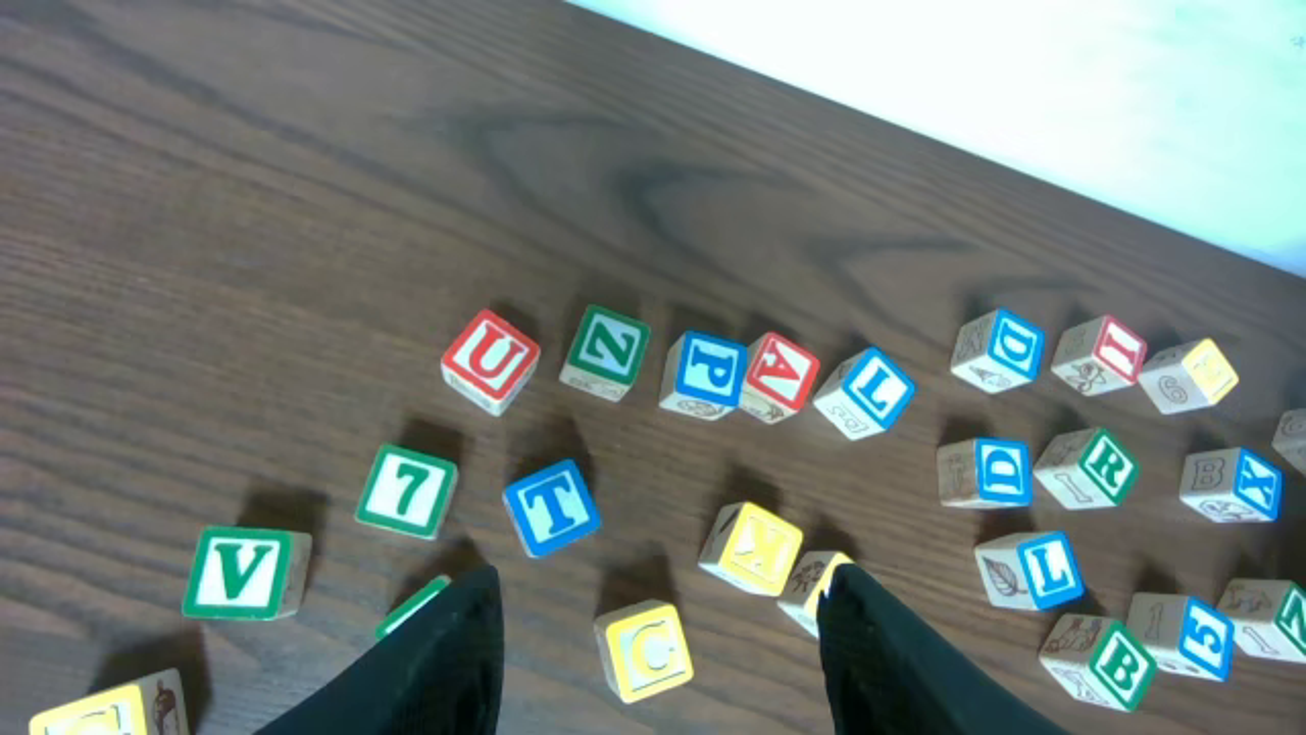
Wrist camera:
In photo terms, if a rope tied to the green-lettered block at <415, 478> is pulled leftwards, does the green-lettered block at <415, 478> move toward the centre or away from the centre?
Away from the centre
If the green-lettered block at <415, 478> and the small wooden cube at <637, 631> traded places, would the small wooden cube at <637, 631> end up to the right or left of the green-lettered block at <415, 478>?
Left
